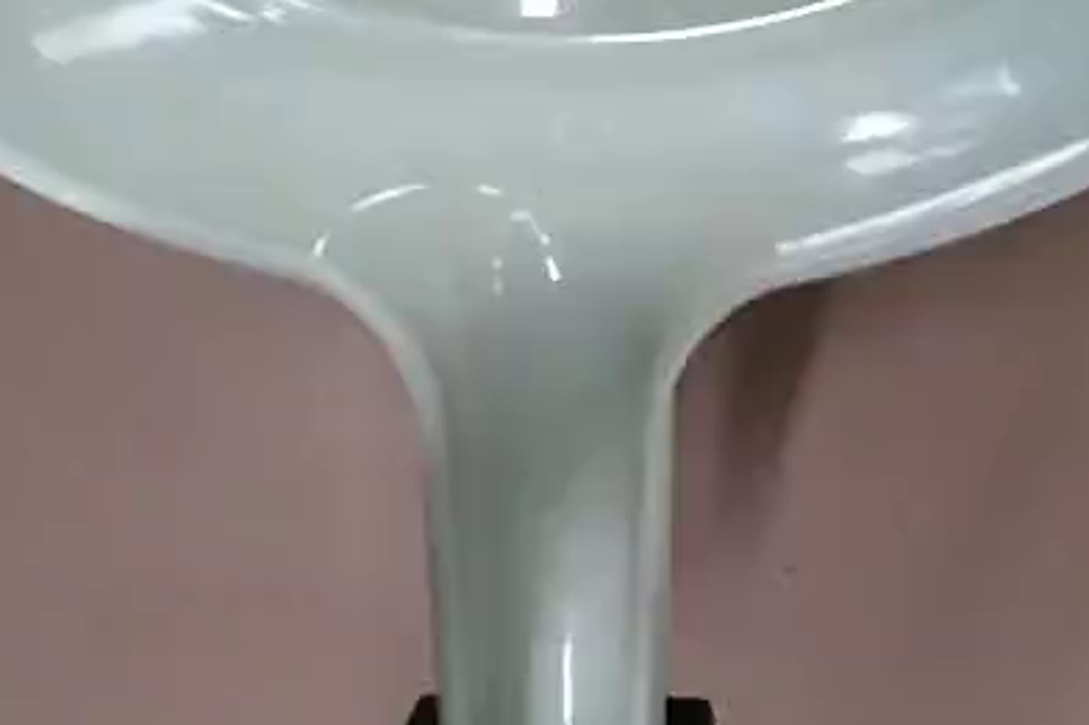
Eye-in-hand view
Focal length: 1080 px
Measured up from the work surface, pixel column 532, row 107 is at 4 cm.
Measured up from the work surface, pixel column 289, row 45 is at 3 cm.
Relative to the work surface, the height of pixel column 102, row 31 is 4 cm.
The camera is 18 cm above the work surface.
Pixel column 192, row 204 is 7 cm above the work surface.
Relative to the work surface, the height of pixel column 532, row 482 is 7 cm.
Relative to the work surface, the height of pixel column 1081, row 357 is 0 cm.
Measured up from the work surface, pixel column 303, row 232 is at 6 cm.
